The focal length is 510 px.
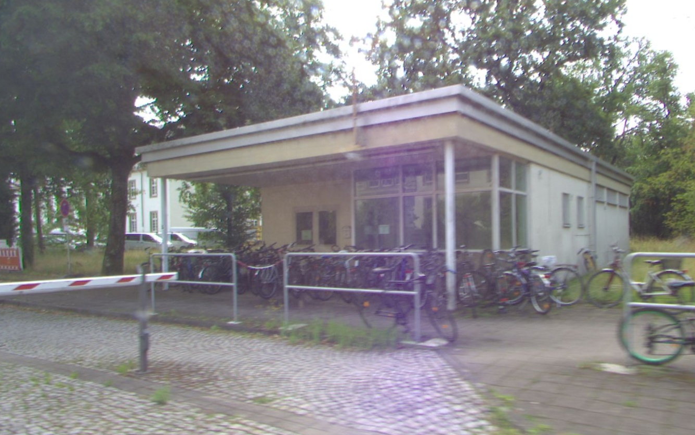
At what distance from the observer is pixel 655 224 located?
39.0m

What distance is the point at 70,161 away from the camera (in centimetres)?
1890

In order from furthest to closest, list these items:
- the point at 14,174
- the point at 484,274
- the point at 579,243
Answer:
the point at 14,174 → the point at 579,243 → the point at 484,274

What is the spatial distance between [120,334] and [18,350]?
138 cm

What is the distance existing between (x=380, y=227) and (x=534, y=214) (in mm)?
3770

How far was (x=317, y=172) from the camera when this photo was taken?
44.6 feet

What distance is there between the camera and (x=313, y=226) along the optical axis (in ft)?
53.3

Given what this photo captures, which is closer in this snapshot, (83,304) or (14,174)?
(83,304)

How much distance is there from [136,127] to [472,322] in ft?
46.1

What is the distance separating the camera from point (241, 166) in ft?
40.6

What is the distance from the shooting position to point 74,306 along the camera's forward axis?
1217 centimetres

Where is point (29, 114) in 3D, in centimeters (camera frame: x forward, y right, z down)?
(1804, -1034, -322)

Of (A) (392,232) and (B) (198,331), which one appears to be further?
(A) (392,232)

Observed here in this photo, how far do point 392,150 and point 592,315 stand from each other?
15.3ft

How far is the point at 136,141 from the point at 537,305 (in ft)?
45.7

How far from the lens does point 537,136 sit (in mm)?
11946

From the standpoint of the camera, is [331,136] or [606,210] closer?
[331,136]

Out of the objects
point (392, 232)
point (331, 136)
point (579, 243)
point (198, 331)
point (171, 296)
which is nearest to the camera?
point (198, 331)

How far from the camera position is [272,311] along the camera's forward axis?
9.99m

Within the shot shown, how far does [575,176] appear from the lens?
14798 millimetres

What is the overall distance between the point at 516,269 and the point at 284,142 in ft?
18.6

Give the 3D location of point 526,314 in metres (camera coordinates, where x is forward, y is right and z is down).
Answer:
(8.44, 3.06, 1.60)

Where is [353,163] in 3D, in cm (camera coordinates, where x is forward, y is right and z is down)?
(1100, 16, -112)
